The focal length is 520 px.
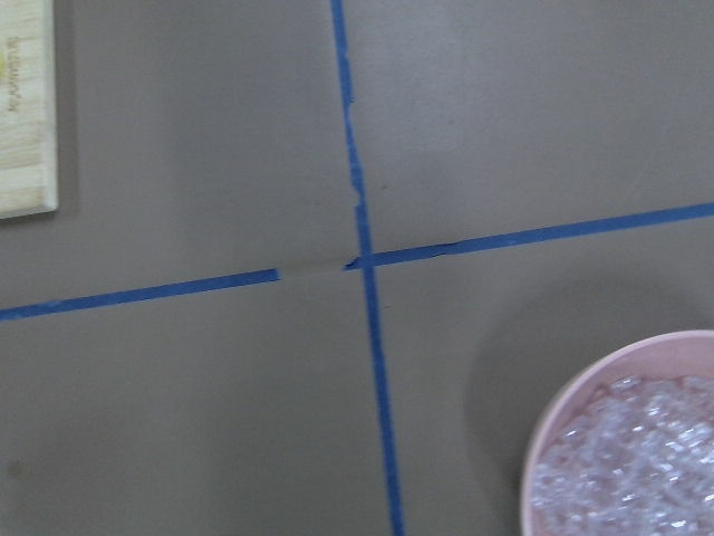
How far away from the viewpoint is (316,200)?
0.43m

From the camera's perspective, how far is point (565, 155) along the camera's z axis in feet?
1.36

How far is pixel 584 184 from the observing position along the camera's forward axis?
40.9cm

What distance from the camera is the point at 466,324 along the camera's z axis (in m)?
0.40

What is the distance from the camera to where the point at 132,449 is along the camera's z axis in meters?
0.41

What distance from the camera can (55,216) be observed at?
1.458 ft

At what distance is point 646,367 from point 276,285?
27.8 cm

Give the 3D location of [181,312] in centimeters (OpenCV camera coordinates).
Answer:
(-14.5, 3.7, 42.3)

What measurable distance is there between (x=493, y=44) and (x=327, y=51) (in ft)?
0.46

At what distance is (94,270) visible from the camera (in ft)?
1.43

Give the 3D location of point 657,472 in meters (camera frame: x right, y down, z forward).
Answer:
(0.191, 0.132, 0.328)

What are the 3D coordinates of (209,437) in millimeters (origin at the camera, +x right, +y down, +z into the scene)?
(-118, 135, 408)

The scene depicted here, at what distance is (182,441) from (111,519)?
8.2 cm

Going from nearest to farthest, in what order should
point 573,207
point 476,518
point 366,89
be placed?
1. point 476,518
2. point 573,207
3. point 366,89

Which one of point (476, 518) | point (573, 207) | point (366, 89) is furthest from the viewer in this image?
point (366, 89)

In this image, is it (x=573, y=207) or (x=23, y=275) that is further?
(x=23, y=275)

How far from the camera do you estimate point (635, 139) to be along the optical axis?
410mm

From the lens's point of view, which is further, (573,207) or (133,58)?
(133,58)

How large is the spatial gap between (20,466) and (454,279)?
382mm

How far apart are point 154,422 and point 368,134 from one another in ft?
0.96

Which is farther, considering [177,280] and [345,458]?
[177,280]

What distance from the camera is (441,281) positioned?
0.41 m

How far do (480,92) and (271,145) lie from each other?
179 mm
